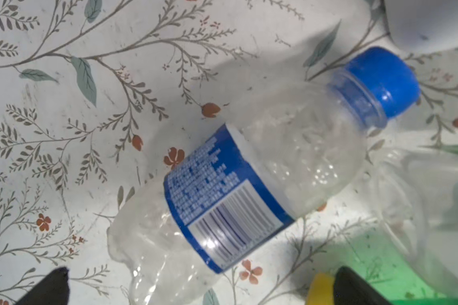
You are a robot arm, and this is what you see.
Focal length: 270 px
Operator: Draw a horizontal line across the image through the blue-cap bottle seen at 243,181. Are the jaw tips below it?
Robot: Yes.
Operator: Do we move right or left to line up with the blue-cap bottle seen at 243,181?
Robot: Right.
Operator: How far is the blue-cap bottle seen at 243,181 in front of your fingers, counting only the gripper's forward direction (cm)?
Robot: 3.3 cm or so.
